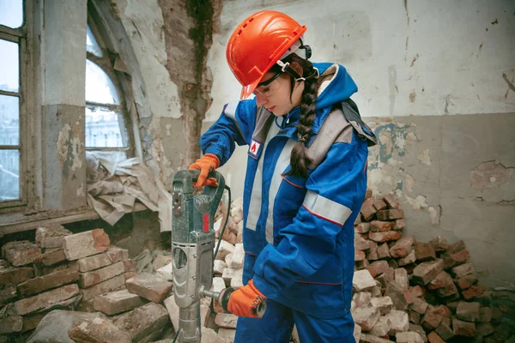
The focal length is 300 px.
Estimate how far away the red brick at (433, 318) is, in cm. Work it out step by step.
Edges: (439, 307), (426, 329)
Real size ≈ 21.6 cm
Size in pixels = √((439 - 426)² + (329 - 307)²) = 26 px
Distance = focal length · real size / size in pixels = 300 · 21.6 / 26 = 249.2 cm
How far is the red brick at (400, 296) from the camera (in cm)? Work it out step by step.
Edges: (385, 289), (411, 303)
Real size ≈ 25.6 cm
Size in pixels = √((411 - 385)² + (303 - 289)²) = 30 px
Distance = focal length · real size / size in pixels = 300 · 25.6 / 30 = 256.0 cm
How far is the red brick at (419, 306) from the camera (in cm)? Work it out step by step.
Edges: (412, 301), (426, 309)
Real size ≈ 13.7 cm
Size in pixels = √((426 - 412)² + (309 - 301)²) = 16 px
Distance = focal length · real size / size in pixels = 300 · 13.7 / 16 = 256.9 cm
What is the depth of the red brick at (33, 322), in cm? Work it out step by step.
Edges: (22, 318), (47, 312)
Real size ≈ 18.1 cm
Size in pixels = √((47 - 22)² + (318 - 312)²) = 26 px
Distance = focal length · real size / size in pixels = 300 · 18.1 / 26 = 208.8 cm
